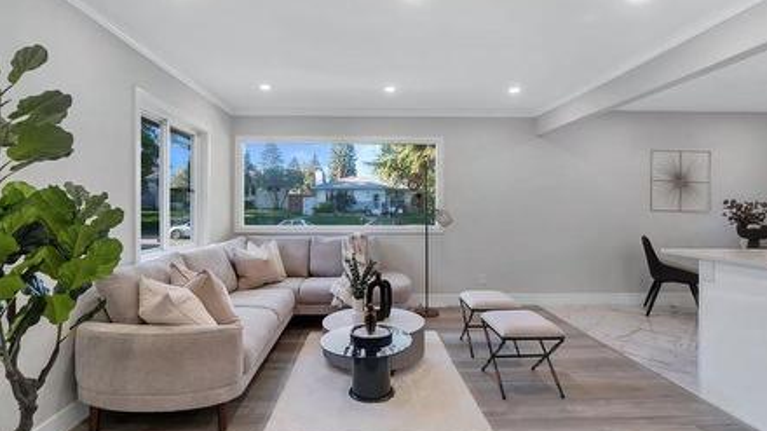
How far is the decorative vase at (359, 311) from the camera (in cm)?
370.3
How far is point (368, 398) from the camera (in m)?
2.812
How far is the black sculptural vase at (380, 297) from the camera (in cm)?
340.2
